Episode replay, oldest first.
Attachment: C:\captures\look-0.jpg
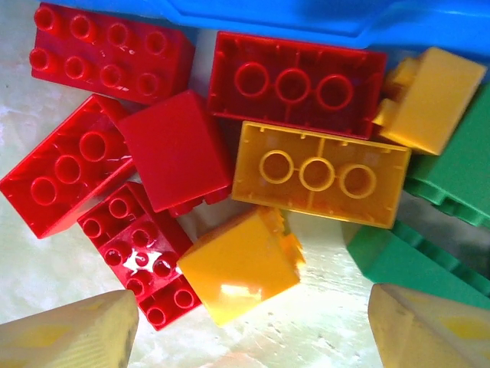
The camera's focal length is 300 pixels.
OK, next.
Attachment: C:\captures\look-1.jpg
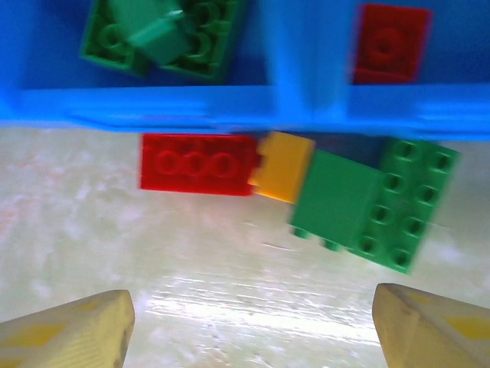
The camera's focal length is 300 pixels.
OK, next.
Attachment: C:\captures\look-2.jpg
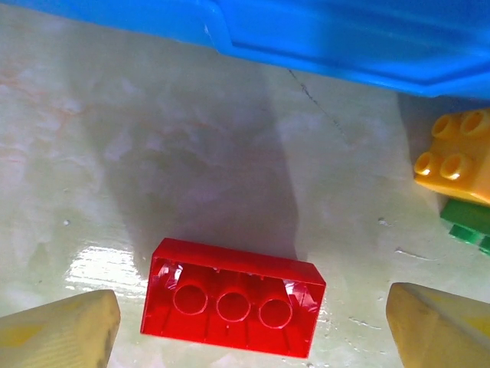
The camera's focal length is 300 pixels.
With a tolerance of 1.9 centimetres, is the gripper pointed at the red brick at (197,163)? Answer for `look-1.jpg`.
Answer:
no
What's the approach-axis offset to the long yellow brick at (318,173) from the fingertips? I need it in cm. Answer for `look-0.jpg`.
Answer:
4
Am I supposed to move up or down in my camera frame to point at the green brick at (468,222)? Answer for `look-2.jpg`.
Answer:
up
